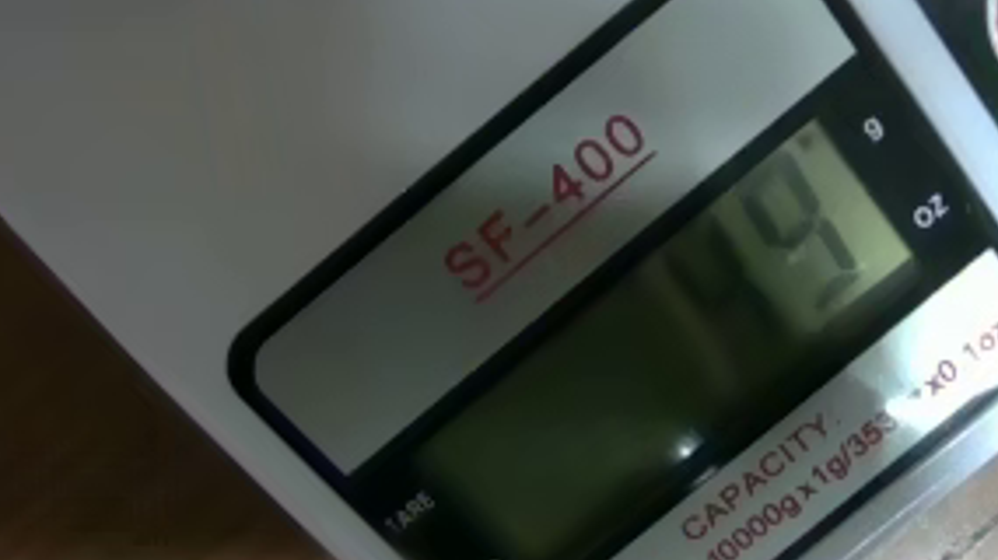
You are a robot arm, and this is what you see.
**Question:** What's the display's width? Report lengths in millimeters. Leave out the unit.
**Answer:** 20

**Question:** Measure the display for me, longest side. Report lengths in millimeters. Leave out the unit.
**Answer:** 51

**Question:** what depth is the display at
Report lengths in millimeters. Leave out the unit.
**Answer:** 114

